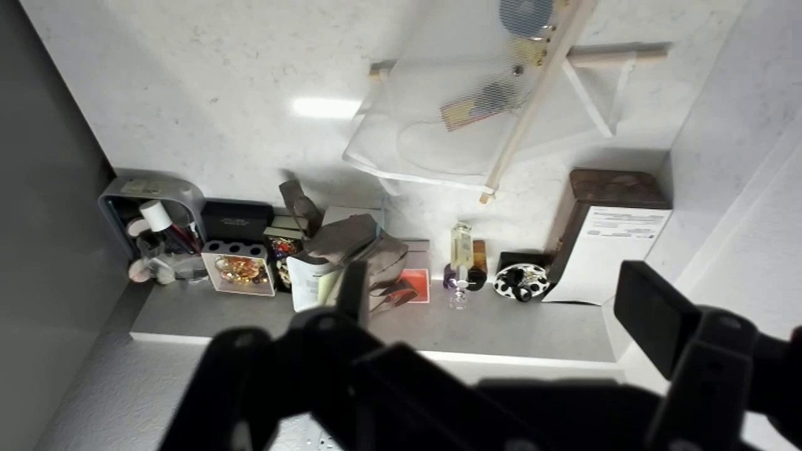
Can I get the width of the dark box at (238, 220)?
about 6.7 centimeters
Work out how long the dark box at (238, 220) is.
about 11.2 centimeters
How much distance separates the camera from the dark box at (238, 220)?
about 75.1 centimeters
